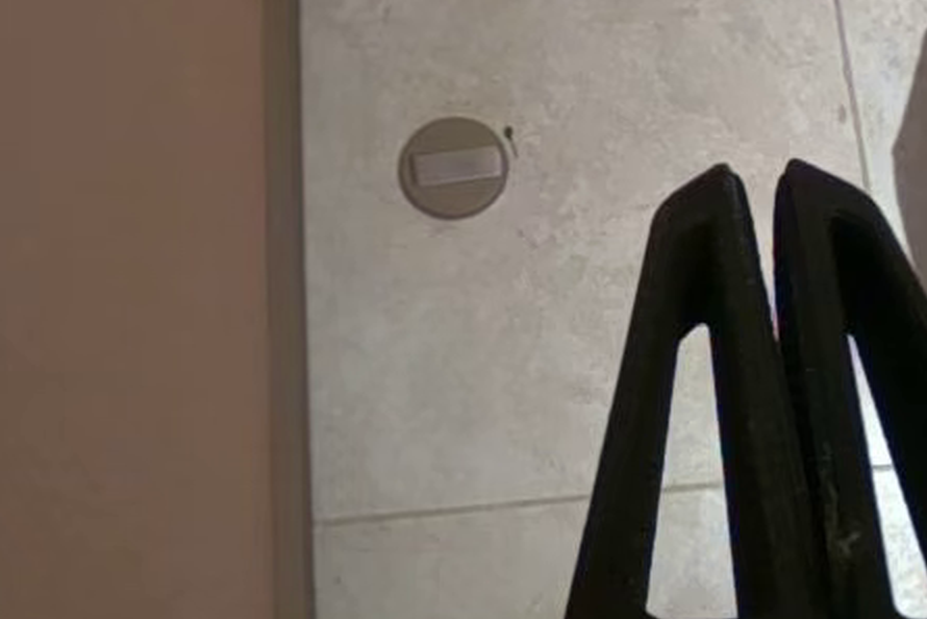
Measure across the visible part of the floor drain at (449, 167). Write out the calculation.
Real size ≈ 5.7 cm
Opposite edges: (401, 167), (507, 167)
Size in pixels = 507 − 401 = 106 px
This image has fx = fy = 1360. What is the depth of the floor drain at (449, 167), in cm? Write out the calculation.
Distance = focal length × real size / size in pixels = 1360 × 5.7 / 106 = 73.1 cm
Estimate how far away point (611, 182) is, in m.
0.731
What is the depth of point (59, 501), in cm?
40.5
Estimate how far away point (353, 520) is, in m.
0.655
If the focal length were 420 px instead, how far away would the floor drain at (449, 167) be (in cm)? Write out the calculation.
Distance = focal length × real size / size in pixels = 420 × 5.7 / 106 = 22.6 cm
